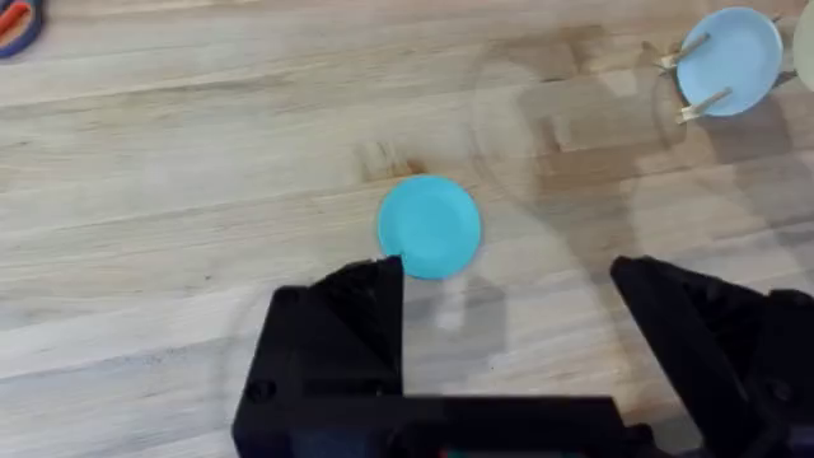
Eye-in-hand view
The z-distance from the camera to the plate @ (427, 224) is 20.2 in.
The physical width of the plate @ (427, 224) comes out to 4.5 in.
